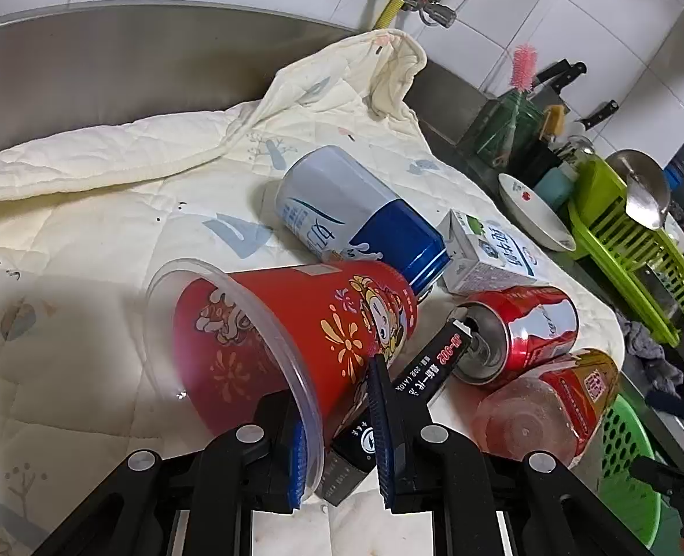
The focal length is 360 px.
1. Of the point at [185, 176] and the metal ladle at [642, 205], which is a longer way from the camera?
That's the metal ladle at [642, 205].
2. distance from the pink bottle brush at [523, 65] to the metal ladle at [642, 205] in inches?
About 13.6 inches.
3. Check whether the distance from the camera to the lime green dish rack at [627, 253] is below 30 inches. True or false?
True.
4. Straight-line distance, the white dish at [536, 209] to the lime green dish rack at [627, 253] in inches?
Around 8.0 inches.
5. Using depth, how far is the cream quilted cloth at [67, 224] from the red cup at [281, 330] in inches?
About 6.6 inches apart.
6. Which has the larger depth value, the point at [244, 214] or the cream quilted cloth at [67, 224]?
The more distant is the point at [244, 214].
7. Could you work out the distance between the black box at [433, 359] and the point at [195, 306] in inches?
Somewhere around 4.4 inches.
